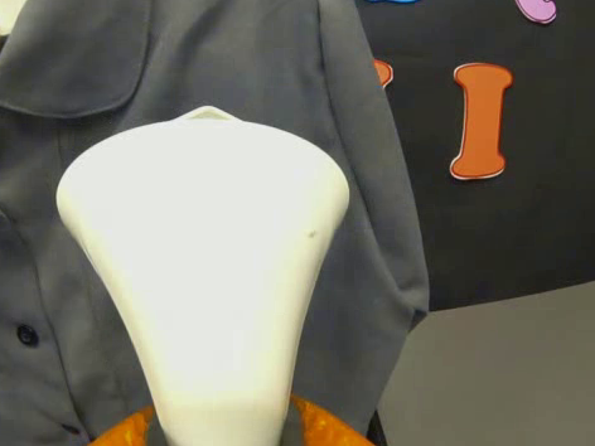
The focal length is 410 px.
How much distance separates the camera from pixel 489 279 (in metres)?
1.07

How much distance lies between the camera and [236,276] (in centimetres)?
11.4

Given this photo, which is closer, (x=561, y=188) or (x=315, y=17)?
(x=315, y=17)

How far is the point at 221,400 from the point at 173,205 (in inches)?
2.69

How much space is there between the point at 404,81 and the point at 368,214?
28.50 inches

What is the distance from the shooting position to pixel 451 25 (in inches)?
30.88

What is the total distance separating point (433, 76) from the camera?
83.4 centimetres

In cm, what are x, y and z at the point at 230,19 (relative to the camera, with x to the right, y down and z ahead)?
(-3.1, -12.3, 18.7)

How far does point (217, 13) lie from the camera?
0.18 metres

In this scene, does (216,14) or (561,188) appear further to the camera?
(561,188)

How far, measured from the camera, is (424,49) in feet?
2.64

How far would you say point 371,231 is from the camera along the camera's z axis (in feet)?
0.77

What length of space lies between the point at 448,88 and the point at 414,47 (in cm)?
13.4

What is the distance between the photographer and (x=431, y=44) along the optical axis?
2.631 feet

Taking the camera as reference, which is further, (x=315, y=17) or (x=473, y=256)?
(x=473, y=256)

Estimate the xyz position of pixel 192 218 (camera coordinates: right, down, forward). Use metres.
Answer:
(-0.030, -0.001, 0.115)

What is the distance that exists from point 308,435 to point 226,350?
45 mm

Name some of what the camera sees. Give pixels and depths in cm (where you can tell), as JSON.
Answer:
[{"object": "cream garment steamer", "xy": [203, 270], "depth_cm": 11.3}, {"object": "grey floor", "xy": [541, 383]}]
